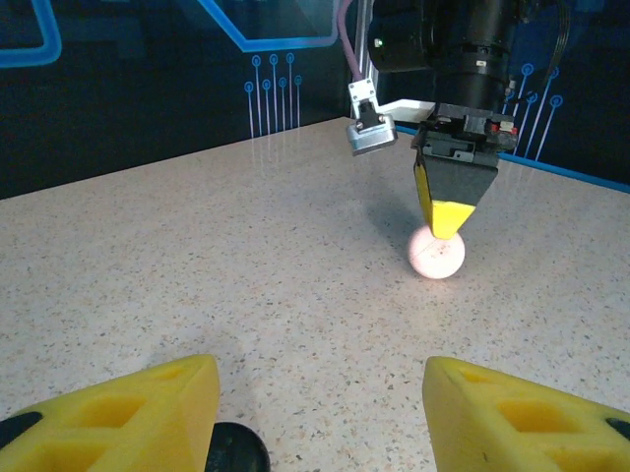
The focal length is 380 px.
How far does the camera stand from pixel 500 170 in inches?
22.38

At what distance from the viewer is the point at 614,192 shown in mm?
510

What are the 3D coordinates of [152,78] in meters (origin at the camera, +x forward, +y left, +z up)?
(0.524, 0.224, 0.217)

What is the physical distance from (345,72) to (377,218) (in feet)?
1.54

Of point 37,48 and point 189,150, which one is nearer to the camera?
point 37,48

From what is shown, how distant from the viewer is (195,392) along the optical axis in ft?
0.25

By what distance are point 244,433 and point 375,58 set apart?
1.112 ft

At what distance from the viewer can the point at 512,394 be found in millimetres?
67

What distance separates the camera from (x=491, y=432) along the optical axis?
0.185 ft

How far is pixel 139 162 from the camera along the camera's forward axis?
0.55m

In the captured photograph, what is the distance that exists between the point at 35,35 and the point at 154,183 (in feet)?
0.66

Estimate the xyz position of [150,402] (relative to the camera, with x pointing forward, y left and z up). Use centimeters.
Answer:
(6.7, 2.9, -2.9)

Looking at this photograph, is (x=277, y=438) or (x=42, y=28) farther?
(x=42, y=28)

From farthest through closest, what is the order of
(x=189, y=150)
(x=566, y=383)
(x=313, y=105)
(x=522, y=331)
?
(x=313, y=105) > (x=189, y=150) > (x=522, y=331) > (x=566, y=383)

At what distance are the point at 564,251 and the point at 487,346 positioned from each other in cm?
17.9

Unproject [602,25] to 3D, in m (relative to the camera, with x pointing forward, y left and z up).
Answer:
(0.516, -0.391, 0.286)

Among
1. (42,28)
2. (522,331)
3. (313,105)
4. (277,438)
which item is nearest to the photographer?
(277,438)

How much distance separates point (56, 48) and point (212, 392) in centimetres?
51.4

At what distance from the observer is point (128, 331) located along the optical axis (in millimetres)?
276

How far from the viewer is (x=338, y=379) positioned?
0.805 feet

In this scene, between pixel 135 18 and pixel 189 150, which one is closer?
pixel 135 18

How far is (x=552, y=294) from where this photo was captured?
322 millimetres

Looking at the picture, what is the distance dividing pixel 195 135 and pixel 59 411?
0.59 metres
